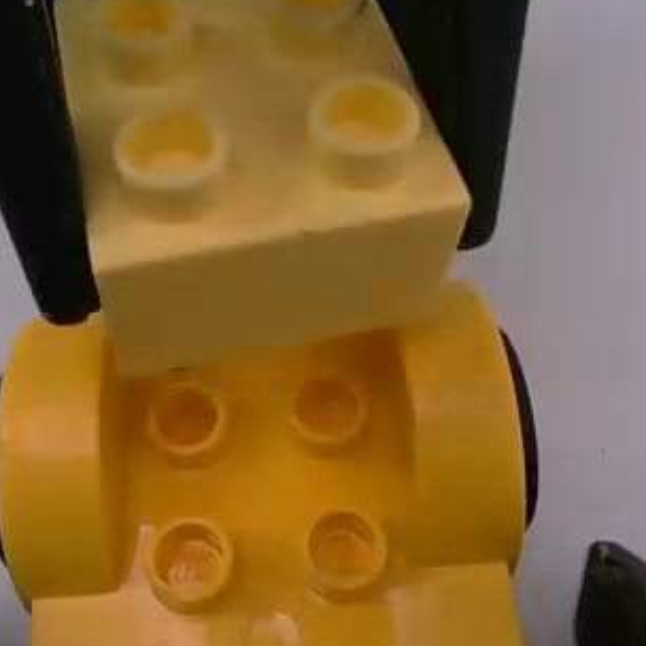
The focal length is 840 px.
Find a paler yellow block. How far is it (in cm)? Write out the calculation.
Pixel: (277, 198)
Edge pixels: (84, 185), (437, 132)
Apparent size = sqrt((437 - 84)^2 + (185 - 132)^2) = 357 px
Physical size: about 3.0 cm
Depth = focal length * physical size / apparent size = 840 * 3.0 / 357 = 7.1 cm
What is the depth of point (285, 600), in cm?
8.3
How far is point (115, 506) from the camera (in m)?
0.09
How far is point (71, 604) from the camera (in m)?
0.08
